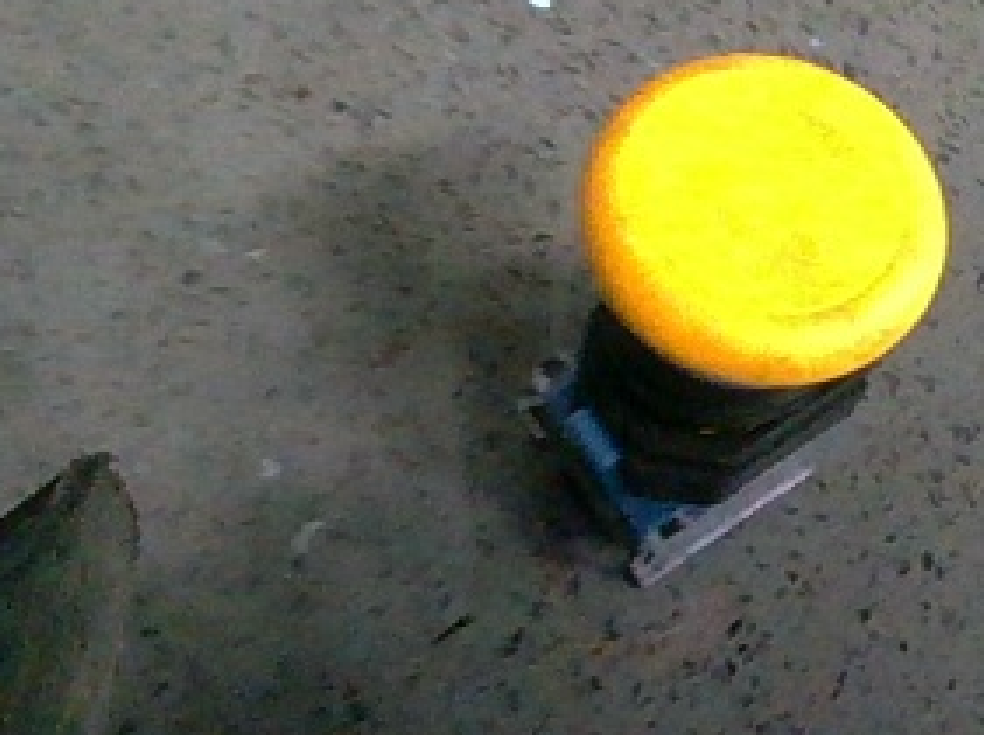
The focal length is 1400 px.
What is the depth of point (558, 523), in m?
0.193
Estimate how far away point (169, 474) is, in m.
0.194
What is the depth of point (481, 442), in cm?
19.9
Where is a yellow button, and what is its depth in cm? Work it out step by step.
Position in the image: (765, 218)
Endpoints: (599, 139), (928, 304)
Span in pixels = sqrt((928 - 599)^2 + (304 - 139)^2) = 368 px
Physical span: about 3.5 cm
Distance = focal length * physical span / span in pixels = 1400 * 3.5 / 368 = 13.3 cm
